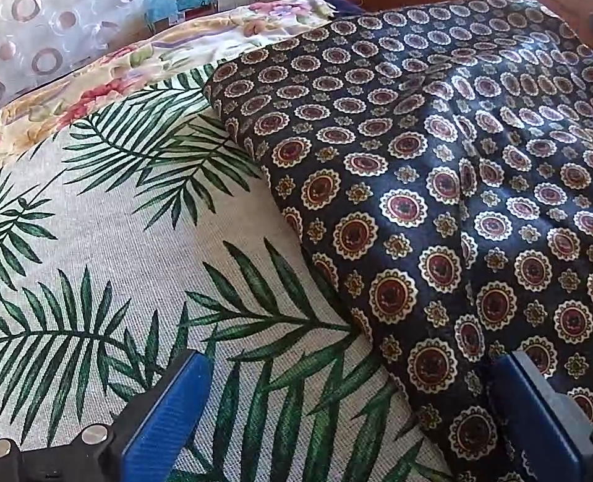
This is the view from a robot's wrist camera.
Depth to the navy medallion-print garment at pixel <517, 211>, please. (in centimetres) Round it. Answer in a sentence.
From the viewpoint of this photo, the navy medallion-print garment at pixel <517, 211> is 13cm away.
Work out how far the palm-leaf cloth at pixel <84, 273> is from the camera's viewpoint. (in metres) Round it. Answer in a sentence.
The palm-leaf cloth at pixel <84, 273> lies at roughly 0.15m from the camera.
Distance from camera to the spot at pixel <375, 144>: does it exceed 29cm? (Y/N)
N
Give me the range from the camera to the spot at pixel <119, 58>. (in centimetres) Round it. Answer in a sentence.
The spot at pixel <119, 58> appears at a camera distance of 94cm.
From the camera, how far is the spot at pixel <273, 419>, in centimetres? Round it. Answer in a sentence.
Relative to the camera, the spot at pixel <273, 419> sits at a depth of 11cm.
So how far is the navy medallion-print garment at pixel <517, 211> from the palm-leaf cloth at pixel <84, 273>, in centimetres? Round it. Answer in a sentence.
The direct distance between the navy medallion-print garment at pixel <517, 211> and the palm-leaf cloth at pixel <84, 273> works out to 18cm.
